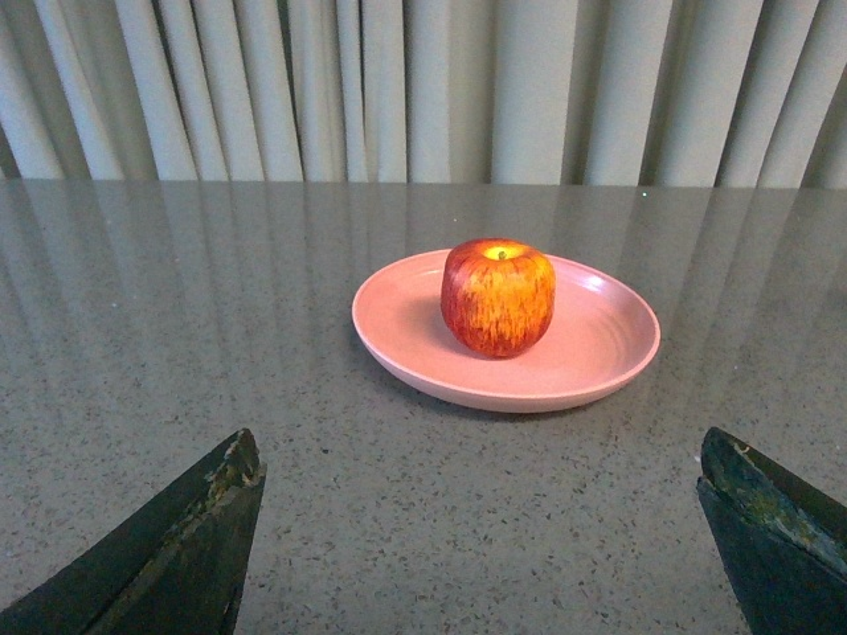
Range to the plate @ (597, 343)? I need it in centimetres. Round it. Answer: 35 centimetres
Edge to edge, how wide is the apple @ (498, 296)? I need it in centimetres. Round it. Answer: 7 centimetres
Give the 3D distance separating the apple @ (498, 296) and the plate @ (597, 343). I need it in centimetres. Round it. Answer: 9 centimetres
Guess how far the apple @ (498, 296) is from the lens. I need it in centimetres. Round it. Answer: 30 centimetres
